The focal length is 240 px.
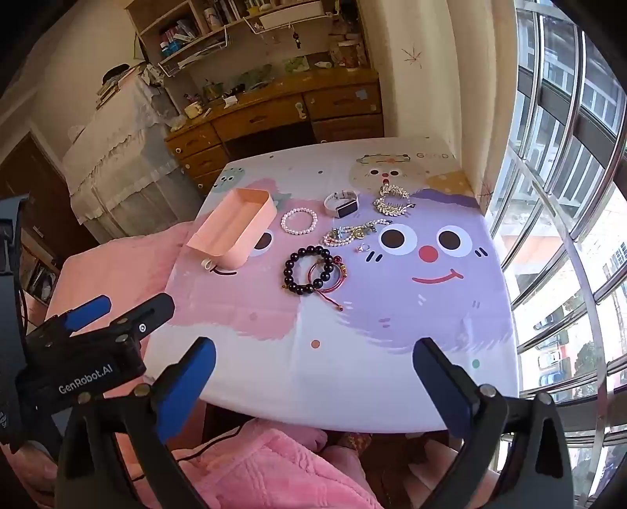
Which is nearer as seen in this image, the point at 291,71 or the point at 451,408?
the point at 451,408

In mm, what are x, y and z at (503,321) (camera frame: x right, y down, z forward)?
(280, 77, 267)

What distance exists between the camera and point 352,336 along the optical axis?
1.063ft

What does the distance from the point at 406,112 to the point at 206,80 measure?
1453mm

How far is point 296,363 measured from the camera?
0.324 m

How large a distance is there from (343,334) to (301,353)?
67 mm

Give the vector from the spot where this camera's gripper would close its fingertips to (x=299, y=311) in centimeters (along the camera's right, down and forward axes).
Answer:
(-2.5, 2.8, 23.6)

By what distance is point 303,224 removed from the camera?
1.504ft

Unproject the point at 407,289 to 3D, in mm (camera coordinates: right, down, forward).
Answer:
(139, 30, 338)

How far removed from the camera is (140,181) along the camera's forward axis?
1171 millimetres

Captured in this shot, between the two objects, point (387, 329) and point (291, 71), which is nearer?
point (387, 329)

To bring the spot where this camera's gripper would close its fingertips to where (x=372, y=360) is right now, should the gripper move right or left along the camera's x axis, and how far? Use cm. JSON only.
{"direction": "right", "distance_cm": 7.7}

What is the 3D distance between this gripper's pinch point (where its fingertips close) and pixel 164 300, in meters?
0.102

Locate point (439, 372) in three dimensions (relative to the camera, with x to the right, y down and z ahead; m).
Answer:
(0.051, 0.042, 0.081)

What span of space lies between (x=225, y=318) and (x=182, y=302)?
4.95 inches

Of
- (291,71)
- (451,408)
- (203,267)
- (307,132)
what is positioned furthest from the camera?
(291,71)

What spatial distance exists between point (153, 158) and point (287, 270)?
1338mm

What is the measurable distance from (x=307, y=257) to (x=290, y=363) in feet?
0.594

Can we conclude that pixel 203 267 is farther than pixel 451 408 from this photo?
Yes

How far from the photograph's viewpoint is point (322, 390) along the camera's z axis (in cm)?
29.5

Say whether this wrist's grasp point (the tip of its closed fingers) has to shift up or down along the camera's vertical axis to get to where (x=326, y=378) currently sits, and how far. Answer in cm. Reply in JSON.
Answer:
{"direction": "down", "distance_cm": 11.1}

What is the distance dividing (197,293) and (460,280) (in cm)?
47.4

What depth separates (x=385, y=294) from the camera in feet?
1.128

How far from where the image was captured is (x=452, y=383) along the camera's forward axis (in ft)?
0.235

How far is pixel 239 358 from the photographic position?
347mm

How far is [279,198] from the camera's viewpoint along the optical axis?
52.1cm

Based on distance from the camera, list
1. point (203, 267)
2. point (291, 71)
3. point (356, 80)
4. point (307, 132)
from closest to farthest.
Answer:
point (203, 267)
point (356, 80)
point (307, 132)
point (291, 71)
